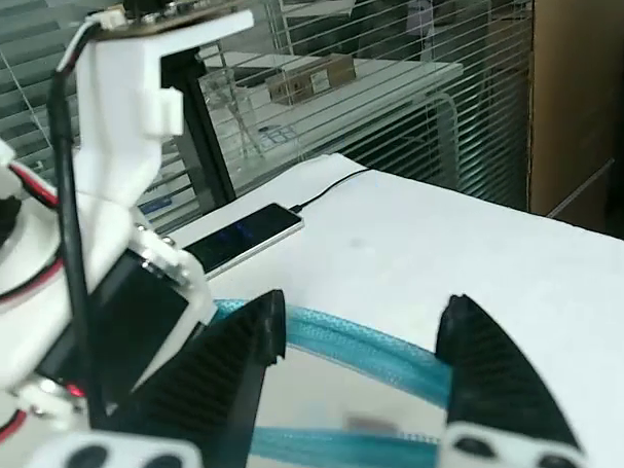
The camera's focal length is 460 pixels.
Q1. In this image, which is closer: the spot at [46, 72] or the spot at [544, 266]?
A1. spot at [544, 266]

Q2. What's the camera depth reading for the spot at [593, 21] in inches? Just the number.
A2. 44.0

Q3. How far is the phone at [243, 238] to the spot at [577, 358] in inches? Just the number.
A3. 12.5

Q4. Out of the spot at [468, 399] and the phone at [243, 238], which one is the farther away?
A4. phone at [243, 238]

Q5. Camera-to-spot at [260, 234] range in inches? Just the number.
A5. 19.1

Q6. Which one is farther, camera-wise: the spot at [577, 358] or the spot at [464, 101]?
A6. spot at [464, 101]

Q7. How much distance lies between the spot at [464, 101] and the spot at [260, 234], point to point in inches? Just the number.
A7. 27.6

